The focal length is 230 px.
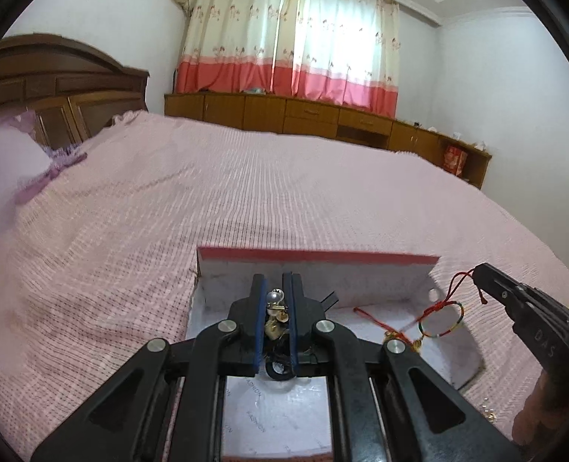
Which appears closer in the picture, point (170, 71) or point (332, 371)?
point (332, 371)

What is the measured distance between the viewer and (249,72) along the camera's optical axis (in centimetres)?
183.1

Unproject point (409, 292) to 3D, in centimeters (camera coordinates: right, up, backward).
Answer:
(16.9, -8.4, -26.7)

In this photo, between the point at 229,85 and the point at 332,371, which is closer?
the point at 332,371

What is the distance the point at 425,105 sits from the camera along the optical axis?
2202mm

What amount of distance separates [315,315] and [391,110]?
8.903 ft

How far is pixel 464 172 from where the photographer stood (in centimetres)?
174.8

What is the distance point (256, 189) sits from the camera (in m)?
0.497

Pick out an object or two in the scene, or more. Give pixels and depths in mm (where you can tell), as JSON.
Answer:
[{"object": "pearl", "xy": [274, 309], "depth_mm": 109}, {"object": "multicoloured braided bracelet", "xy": [441, 320]}, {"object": "open jewelry box", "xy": [391, 283], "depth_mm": 250}]

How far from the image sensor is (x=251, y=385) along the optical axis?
167mm

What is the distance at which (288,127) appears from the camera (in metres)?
1.961

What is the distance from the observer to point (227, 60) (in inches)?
68.23

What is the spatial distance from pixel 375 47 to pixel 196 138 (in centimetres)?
243.7

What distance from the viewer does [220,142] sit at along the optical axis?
2.690 feet

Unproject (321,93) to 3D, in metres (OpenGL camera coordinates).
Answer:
(0.413, 1.461, -2.114)

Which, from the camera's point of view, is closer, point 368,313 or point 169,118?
point 368,313

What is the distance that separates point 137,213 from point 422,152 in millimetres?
2460

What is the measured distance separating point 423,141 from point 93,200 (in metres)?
2.558
